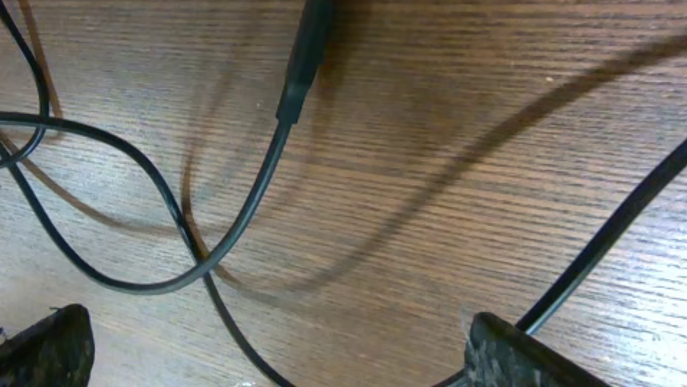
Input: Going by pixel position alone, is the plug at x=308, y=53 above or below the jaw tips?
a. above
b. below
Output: a
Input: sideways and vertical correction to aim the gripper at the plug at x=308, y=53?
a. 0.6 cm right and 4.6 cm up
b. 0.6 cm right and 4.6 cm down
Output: a
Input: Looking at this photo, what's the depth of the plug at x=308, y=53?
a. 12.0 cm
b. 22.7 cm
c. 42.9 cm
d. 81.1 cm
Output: a
